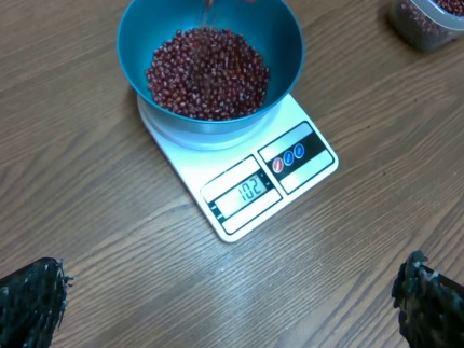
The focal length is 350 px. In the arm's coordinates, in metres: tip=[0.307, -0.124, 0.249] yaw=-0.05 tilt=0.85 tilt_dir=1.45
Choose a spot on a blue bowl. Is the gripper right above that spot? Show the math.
Blue bowl: at (163, 12)
Going straight down, the gripper lands at: (208, 294)
Offset right in the picture ≈ -0.059 m
Offset up in the picture ≈ 0.262 m
Picture right, in the arm's axes = (cos(yaw), sin(yaw)) = (cos(-0.05), sin(-0.05)) = (0.999, -0.050)
Picture up, in the arm's axes = (-sin(yaw), cos(yaw)) = (0.050, 0.999)
Move = offset right * picture right + offset up * picture up = -0.059 * (0.999, -0.050) + 0.262 * (0.050, 0.999) = (-0.046, 0.265) m
Target = tip + move = (0.307, -0.124) + (-0.046, 0.265) = (0.261, 0.141) m
Length of the move = sqrt((-0.046)^2 + 0.265^2) = 0.269 m
Lined up (within 0.02 m)? 0.269 >= 0.02, so no
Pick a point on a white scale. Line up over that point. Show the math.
White scale: at (247, 169)
Going straight down, the gripper lands at: (208, 294)
Offset right in the picture ≈ 0.033 m
Offset up in the picture ≈ 0.119 m
Picture right, in the arm's axes = (cos(yaw), sin(yaw)) = (cos(-0.05), sin(-0.05)) = (0.999, -0.050)
Picture up, in the arm's axes = (-sin(yaw), cos(yaw)) = (0.050, 0.999)
Move = offset right * picture right + offset up * picture up = 0.033 * (0.999, -0.050) + 0.119 * (0.050, 0.999) = (0.039, 0.117) m
Target = tip + move = (0.307, -0.124) + (0.039, 0.117) = (0.346, -0.007) m
Length of the move = sqrt(0.039^2 + 0.117^2) = 0.123 m
Lined up before moving (within 0.02 m)? 0.123 >= 0.02, so no
